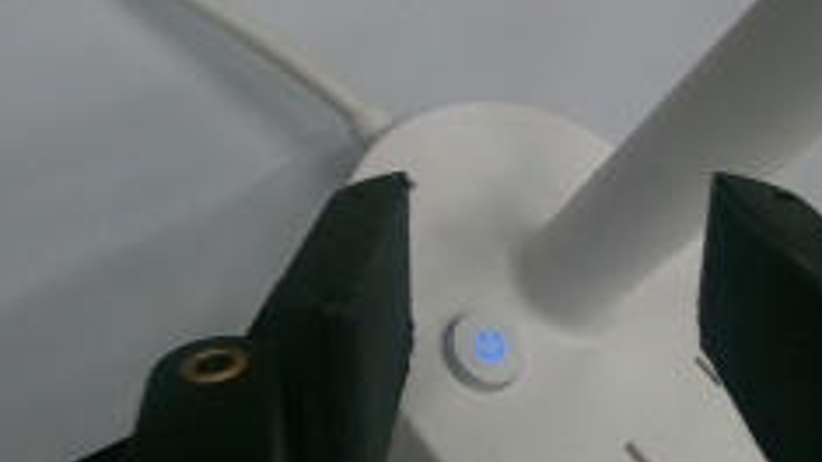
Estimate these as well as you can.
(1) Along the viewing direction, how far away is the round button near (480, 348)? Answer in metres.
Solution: I'd estimate 0.145 metres.
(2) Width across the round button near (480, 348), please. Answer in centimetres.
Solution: Roughly 1.5 centimetres.
